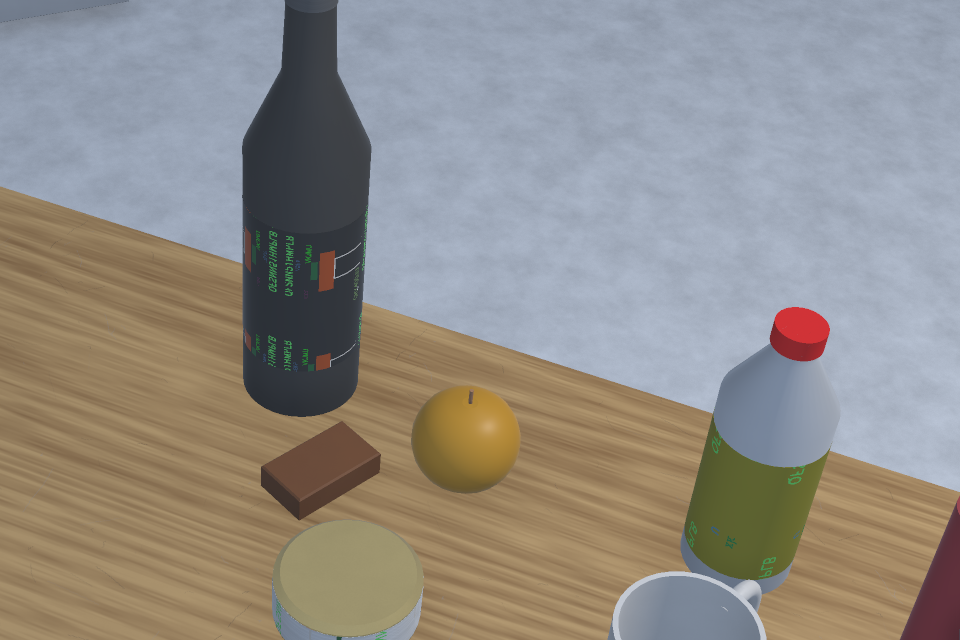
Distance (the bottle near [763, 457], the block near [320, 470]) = 27.1 cm
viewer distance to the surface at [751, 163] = 244.8 cm
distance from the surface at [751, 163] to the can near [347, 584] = 166.8 cm
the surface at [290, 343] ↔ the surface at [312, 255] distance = 7.2 cm
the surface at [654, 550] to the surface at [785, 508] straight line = 10.2 cm
